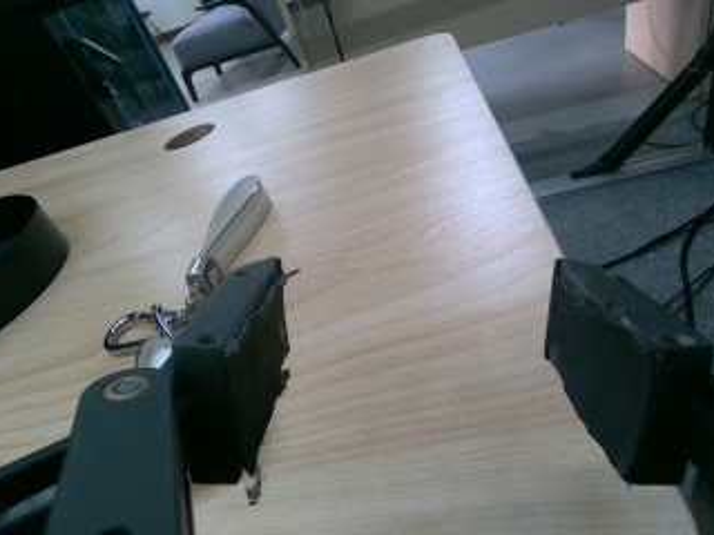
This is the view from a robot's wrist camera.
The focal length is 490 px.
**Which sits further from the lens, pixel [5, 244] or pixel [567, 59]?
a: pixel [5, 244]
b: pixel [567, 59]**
b: pixel [567, 59]

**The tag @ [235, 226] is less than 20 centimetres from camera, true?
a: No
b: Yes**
a: No

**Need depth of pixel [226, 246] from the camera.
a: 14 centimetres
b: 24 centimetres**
b: 24 centimetres

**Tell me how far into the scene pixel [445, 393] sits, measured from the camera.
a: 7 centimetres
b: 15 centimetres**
b: 15 centimetres

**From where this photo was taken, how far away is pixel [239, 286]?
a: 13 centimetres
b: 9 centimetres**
b: 9 centimetres

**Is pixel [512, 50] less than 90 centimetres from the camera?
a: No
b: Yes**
a: No

